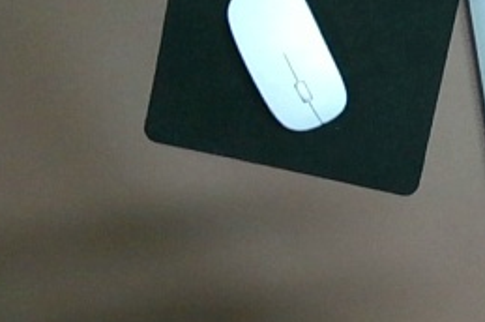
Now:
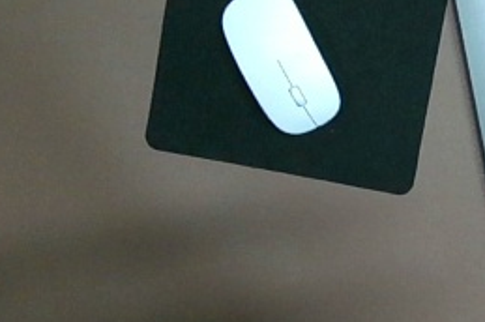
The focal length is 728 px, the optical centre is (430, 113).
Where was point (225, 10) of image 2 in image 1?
[231, 0]
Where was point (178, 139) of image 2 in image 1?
[178, 132]
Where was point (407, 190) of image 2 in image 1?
[412, 191]
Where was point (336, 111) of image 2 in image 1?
[342, 108]
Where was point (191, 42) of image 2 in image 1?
[195, 32]
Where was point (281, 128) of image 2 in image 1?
[285, 124]
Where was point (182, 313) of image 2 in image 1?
[176, 311]
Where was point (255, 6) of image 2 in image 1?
out of view
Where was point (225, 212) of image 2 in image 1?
[224, 208]
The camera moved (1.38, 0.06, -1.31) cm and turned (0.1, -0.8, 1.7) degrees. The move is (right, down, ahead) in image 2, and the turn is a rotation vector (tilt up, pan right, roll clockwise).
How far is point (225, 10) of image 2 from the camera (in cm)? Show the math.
In image 1: (231, 0)
Lens distortion: small
Corrected for the turn = (231, 0) rotated by (-0.1, 0.8, -1.7) degrees = (239, 7)
Parallax in x = 239 − 225 = 14 px
Pixels from centre = 239 − 430 = -191 px
Depth = (focal length × move right − pixels from centre × move ahead) ÷ parallax = (728 × 1.38 − (-191) × (-1.31)) ÷ 14 = (1004.64 − 250.21) ÷ 14 = 754.43 ÷ 14 = 53.9 cm
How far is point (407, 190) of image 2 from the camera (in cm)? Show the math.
In image 1: (412, 191)
Lens distortion: small
Corrected for the turn = (412, 191) rotated by (-0.1, 0.8, -1.7) degrees = (425, 193)
Parallax in x = 425 − 407 = 18 px
Pixels from centre = 425 − 430 = -5 px
Depth = (focal length × move right − pixels from centre × move ahead) ÷ parallax = (728 × 1.38 − (-5) × (-1.31)) ÷ 18 = (1004.64 − 6.55) ÷ 18 = 998.09 ÷ 18 = 55.4 cm
